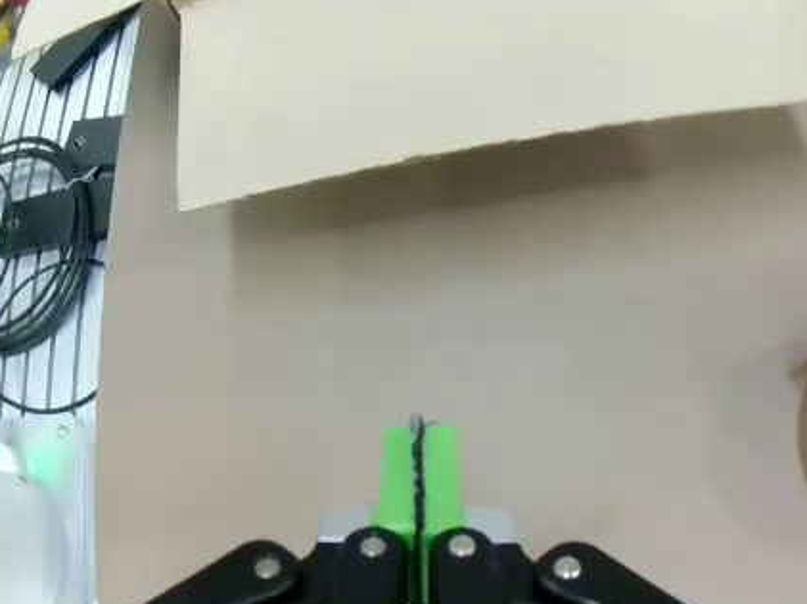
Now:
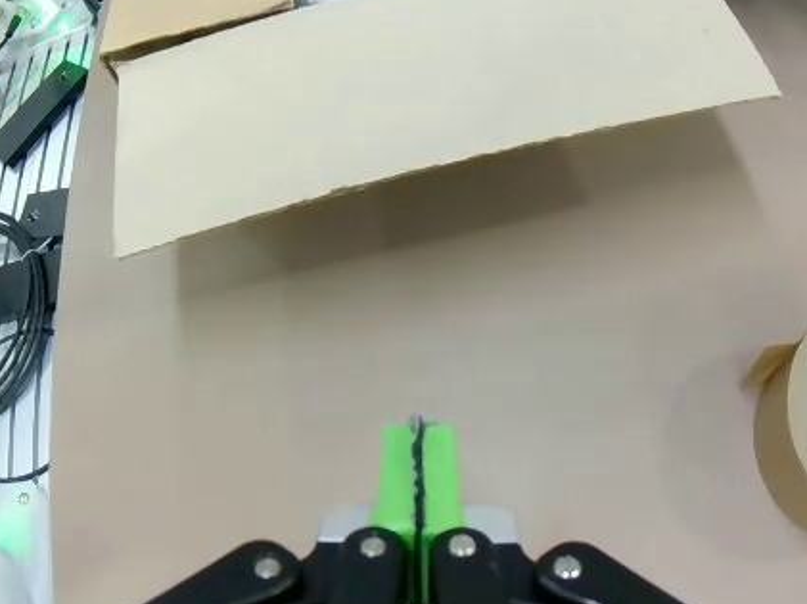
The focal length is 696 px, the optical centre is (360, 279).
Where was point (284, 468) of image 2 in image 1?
[334, 422]
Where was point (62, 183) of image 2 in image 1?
[109, 111]
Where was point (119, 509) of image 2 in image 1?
[165, 453]
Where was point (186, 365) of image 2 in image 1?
[239, 311]
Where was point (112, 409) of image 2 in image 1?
[160, 351]
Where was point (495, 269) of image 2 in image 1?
[557, 235]
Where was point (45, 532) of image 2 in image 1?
[81, 464]
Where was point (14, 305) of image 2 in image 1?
[57, 234]
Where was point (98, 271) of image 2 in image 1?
[151, 210]
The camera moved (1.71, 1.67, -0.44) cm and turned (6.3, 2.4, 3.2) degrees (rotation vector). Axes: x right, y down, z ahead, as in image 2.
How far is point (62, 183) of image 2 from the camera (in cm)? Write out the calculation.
In image 1: (109, 111)
Lens distortion: too large to triangulate
Estimated depth ≈ 71.5 cm
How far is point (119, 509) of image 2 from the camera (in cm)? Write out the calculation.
In image 1: (165, 453)
Lens distortion: too large to triangulate
Estimated depth ≈ 38.1 cm
